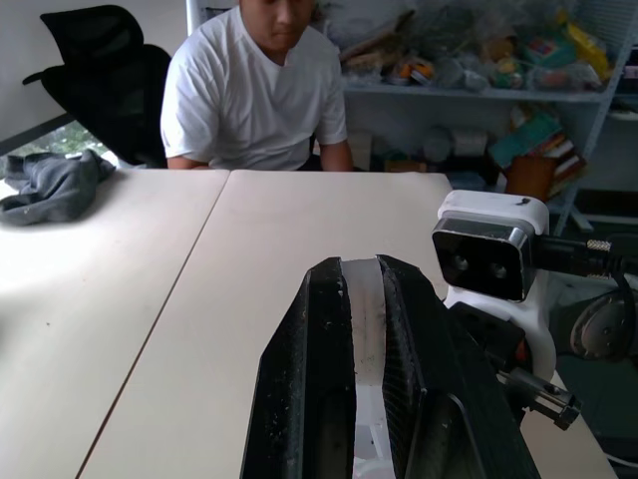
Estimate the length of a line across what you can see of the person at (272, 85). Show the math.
Physical span ~ 45.9 cm
Edge pixels: (165, 85), (342, 85)
Span in the image = 342 - 165 = 177 px
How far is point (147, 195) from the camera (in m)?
0.619
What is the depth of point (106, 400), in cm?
32.1
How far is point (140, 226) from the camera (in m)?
0.544
